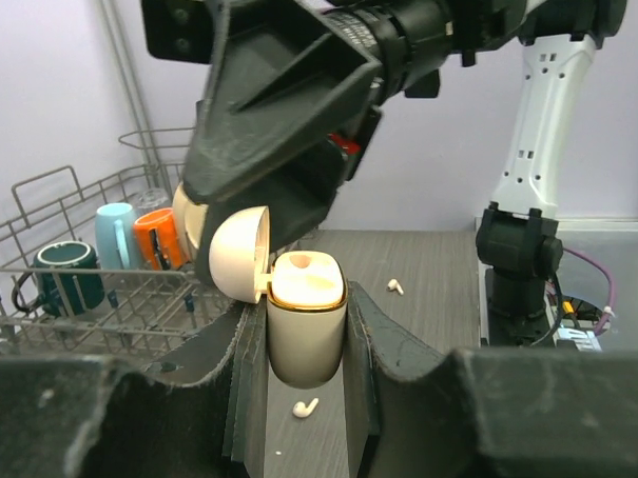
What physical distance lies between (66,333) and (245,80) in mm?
574

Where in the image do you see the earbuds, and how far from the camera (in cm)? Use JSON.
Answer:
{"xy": [305, 411], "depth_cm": 43.9}

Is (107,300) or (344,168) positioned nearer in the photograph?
(344,168)

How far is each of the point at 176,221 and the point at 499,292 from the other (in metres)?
0.495

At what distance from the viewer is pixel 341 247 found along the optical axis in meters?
0.784

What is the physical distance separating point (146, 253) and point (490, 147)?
63.9cm

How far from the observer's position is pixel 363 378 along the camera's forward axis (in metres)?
0.075

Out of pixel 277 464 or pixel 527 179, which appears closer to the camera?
pixel 277 464

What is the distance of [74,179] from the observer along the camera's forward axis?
783 mm

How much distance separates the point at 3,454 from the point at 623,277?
0.724 metres

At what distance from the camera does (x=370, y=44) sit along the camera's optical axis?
0.205 meters

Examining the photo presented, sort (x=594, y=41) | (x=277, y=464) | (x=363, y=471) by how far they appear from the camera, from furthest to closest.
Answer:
1. (x=594, y=41)
2. (x=277, y=464)
3. (x=363, y=471)

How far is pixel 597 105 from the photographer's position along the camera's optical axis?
0.684 meters

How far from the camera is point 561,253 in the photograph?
467 mm

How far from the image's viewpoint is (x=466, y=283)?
62.4 centimetres

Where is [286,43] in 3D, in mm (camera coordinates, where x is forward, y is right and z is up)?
(165, -13, 78)

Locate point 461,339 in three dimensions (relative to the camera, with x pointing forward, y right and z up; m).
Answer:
(0.515, 0.177, -0.125)

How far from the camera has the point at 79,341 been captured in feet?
1.893

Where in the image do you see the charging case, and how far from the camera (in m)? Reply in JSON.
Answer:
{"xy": [306, 320], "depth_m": 0.107}
